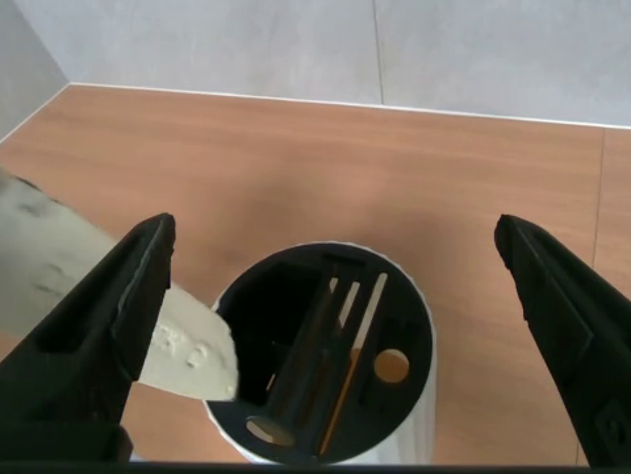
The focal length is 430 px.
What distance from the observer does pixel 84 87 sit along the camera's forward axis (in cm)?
99.2

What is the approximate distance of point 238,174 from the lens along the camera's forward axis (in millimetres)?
730

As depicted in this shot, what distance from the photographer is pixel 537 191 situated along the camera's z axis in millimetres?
578

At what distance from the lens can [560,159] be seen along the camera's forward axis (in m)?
0.599

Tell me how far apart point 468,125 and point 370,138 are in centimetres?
15.3

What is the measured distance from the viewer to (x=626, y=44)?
0.508 metres

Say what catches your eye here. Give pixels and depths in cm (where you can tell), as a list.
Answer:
- utensil (4, 250)
- holder (417, 395): 24.0 cm

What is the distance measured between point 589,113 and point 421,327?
1.632 ft

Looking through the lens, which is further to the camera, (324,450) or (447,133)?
(447,133)

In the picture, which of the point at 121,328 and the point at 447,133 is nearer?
the point at 121,328

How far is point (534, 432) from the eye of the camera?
39.3 centimetres

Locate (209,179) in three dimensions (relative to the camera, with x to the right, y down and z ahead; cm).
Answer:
(-18.4, -9.8, 73.7)

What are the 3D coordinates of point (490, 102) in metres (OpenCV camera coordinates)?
(0.254, -0.196, 0.629)

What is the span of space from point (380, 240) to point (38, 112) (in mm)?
857

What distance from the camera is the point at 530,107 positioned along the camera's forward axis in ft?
2.007

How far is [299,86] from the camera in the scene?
74.8cm

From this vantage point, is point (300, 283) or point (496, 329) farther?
point (496, 329)

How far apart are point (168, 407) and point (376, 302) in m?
0.312
